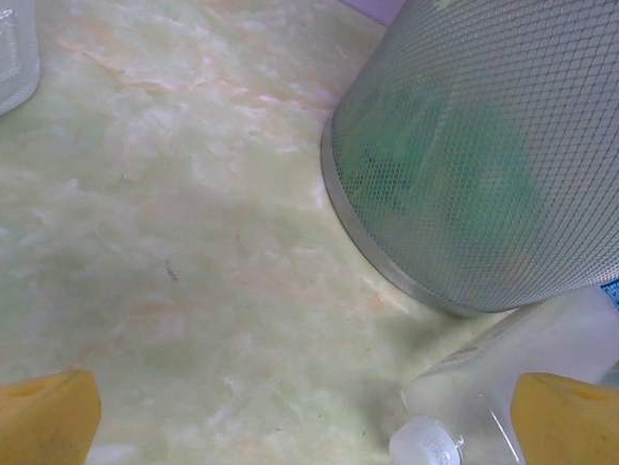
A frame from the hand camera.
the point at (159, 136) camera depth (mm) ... 253
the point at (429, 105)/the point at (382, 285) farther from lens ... point at (382, 285)
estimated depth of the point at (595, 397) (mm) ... 77
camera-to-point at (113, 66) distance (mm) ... 261
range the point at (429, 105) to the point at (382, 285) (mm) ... 122
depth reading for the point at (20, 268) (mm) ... 185
